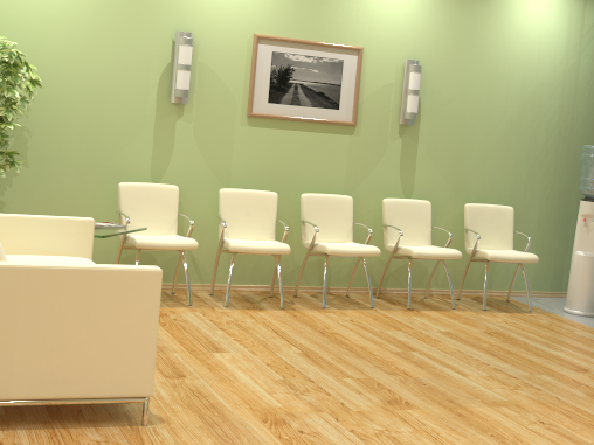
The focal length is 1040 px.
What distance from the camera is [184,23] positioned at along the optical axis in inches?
333

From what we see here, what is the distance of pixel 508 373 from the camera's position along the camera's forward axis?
6.59 meters

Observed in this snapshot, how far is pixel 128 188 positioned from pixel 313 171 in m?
1.65

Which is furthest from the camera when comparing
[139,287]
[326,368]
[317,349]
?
[317,349]

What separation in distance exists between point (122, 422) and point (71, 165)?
3736 millimetres

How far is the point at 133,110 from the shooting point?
27.6ft

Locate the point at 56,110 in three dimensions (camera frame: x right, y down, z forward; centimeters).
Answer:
(-187, -88, 821)

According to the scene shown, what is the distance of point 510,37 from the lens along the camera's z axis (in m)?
9.50

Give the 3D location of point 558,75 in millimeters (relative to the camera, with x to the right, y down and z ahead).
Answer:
(2495, -1407, 9720)

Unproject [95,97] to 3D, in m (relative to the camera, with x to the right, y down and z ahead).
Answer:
(-1.59, -0.99, 8.30)

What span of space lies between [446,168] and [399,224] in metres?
0.77

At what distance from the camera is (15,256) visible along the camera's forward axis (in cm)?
639

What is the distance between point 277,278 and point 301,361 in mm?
2562

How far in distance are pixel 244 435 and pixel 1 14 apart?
448 cm

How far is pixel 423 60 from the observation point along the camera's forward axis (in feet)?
30.3

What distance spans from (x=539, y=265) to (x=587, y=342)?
7.05 feet

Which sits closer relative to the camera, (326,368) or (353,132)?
(326,368)

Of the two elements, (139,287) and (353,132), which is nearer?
(139,287)

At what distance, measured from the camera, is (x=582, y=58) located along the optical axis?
979cm

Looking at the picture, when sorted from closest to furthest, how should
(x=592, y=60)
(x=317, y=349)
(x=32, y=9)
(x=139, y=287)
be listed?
(x=139, y=287)
(x=317, y=349)
(x=32, y=9)
(x=592, y=60)

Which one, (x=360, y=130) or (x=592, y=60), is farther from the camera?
(x=592, y=60)

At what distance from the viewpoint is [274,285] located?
8.67 m

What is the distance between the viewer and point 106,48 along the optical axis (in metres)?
8.28
